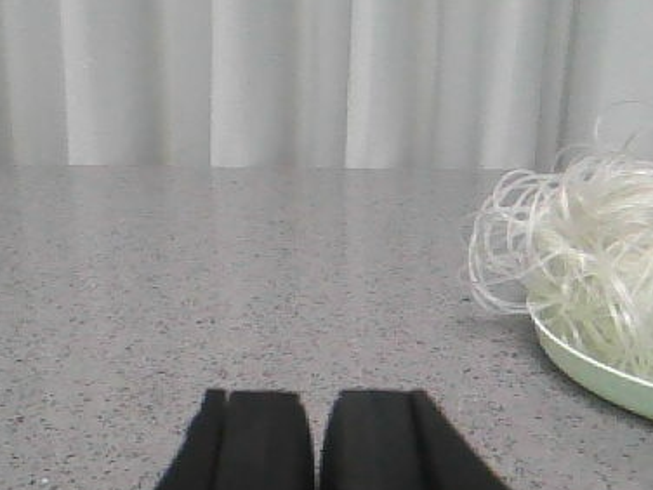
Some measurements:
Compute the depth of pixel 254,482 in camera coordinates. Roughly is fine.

About 9 centimetres from the camera.

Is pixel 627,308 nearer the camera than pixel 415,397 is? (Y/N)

N.

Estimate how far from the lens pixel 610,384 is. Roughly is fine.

About 35 centimetres from the camera.

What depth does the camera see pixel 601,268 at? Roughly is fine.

Estimated at 37 centimetres.

